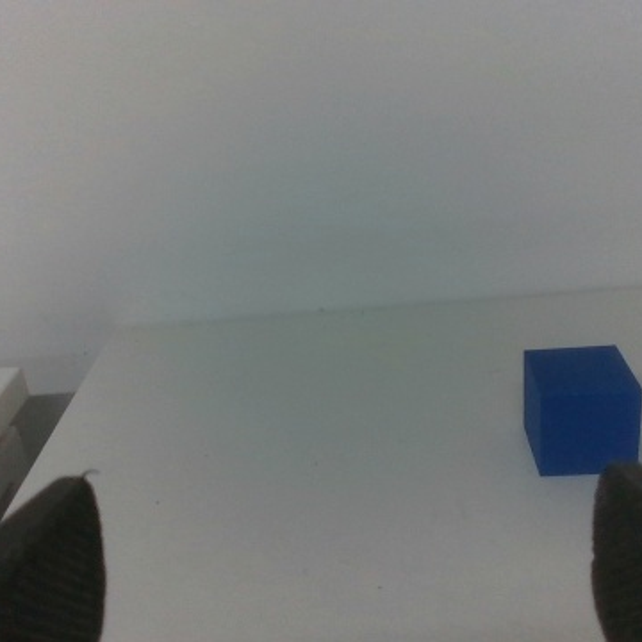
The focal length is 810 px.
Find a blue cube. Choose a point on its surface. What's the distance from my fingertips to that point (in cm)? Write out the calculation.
Where the fingertips would meet: pixel (347, 531), depth ≈ 11.9 cm
Blue cube: pixel (580, 382), depth ≈ 40.5 cm
Forward = object depth − fingertip depth = 40.5 − 11.9 = 28.6 cm
Right of the fingertips ≈ 12.6 cm
Down from the fingertips ≈ -0.1 cm
Straight-line distance = √(forward² + right² + down²) = √(28.6² + 12.6² + (-0.1)²) = 31.3 cm
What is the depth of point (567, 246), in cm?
61.5
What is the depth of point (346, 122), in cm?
57.8
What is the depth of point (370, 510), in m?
0.414
